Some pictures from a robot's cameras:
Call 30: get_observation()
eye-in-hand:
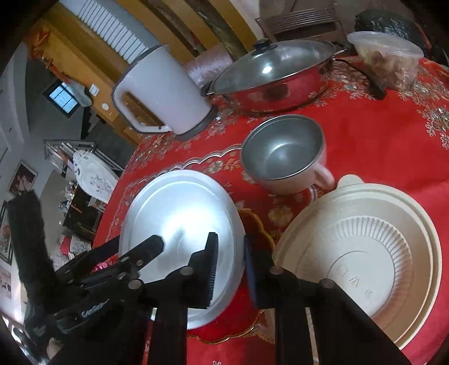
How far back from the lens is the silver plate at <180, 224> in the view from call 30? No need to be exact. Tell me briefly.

About 18 centimetres from the camera.

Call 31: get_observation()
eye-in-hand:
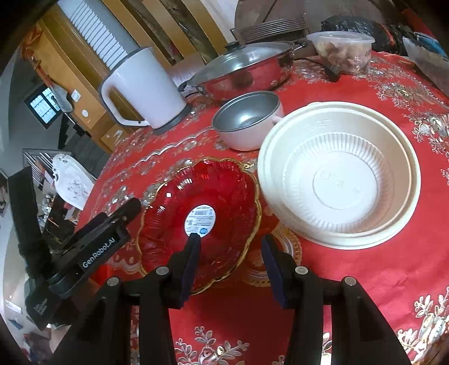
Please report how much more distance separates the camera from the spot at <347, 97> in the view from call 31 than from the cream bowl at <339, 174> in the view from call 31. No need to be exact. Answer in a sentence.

It's 6 centimetres deeper.

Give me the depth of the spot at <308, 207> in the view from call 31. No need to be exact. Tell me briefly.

Roughly 15 centimetres from the viewpoint.

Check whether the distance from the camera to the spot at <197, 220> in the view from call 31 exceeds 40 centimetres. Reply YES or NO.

NO

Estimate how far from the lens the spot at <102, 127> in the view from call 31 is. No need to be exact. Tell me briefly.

Estimated at 96 centimetres.

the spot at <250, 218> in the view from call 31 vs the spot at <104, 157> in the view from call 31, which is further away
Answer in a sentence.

The more distant is the spot at <104, 157> in the view from call 31.

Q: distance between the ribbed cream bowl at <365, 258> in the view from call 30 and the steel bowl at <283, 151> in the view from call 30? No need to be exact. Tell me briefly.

Somewhere around 16 centimetres.

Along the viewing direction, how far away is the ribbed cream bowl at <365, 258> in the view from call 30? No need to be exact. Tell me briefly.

Roughly 11 centimetres.

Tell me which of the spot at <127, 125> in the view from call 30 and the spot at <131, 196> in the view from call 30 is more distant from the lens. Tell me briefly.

The spot at <127, 125> in the view from call 30.

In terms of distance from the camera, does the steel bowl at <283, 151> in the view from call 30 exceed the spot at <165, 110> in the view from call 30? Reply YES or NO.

NO

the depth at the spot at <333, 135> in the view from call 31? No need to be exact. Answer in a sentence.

The camera is 16 centimetres from the spot at <333, 135> in the view from call 31.

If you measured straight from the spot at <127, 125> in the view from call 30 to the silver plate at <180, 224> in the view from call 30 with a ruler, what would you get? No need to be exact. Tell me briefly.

About 126 centimetres apart.

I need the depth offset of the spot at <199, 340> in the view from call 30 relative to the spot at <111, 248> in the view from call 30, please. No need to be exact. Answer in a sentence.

My estimate is -4 centimetres.

